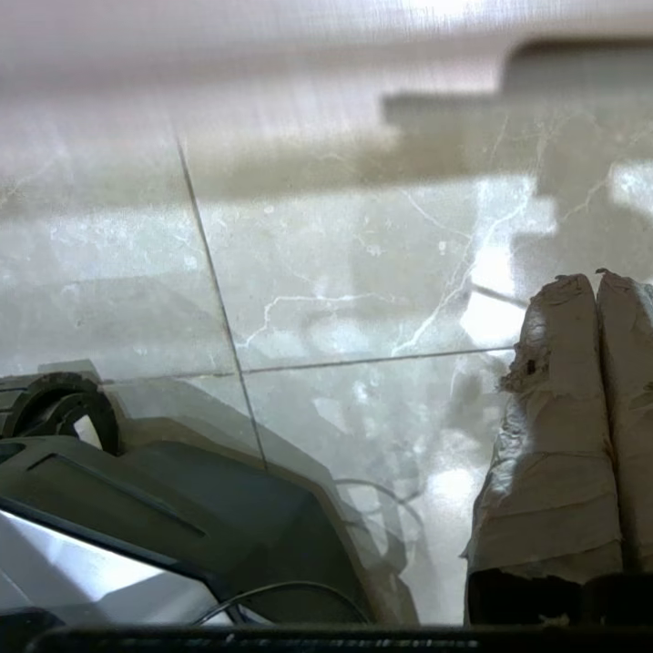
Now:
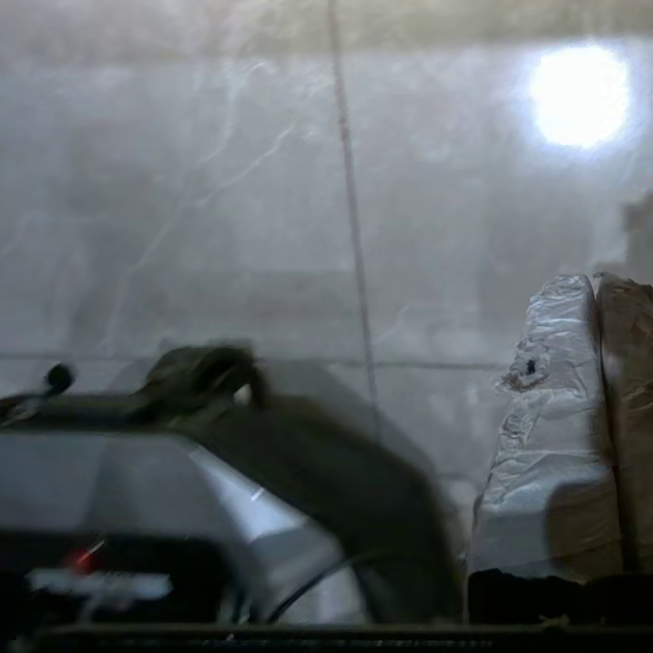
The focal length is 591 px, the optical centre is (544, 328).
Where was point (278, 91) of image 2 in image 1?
[72, 62]
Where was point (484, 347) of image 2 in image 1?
[366, 339]
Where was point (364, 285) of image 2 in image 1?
[219, 284]
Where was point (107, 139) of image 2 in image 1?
out of view
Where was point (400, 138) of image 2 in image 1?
[235, 112]
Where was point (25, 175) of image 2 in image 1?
out of view
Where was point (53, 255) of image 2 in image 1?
out of view
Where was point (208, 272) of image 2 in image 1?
[22, 287]
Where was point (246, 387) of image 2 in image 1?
[85, 418]
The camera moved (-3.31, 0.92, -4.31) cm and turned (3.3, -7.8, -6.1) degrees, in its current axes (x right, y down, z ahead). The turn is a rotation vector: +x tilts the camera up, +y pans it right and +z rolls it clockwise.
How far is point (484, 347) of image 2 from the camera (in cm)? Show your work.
In image 1: (366, 339)
Lens distortion: small
With the camera's turn undone = (366, 339) rotated by (-3.3, 7.8, 6.1) degrees = (449, 358)
Disparity in x = 449 - 484 = -35 px
Pixels from centre = 449 - 544 = -95 px
Depth = (focal length * move right - pixels from centre * move ahead) / disparity = (591 * (-3.31) - (-95) * (-4.31)) / (-35) = (-1956.21 - 409.45) / (-35) = -2365.66 / (-35) = 67.6 cm
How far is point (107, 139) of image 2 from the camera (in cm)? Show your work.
In image 1: out of view, so can't triangulate
Depth ≈ 64.0 cm
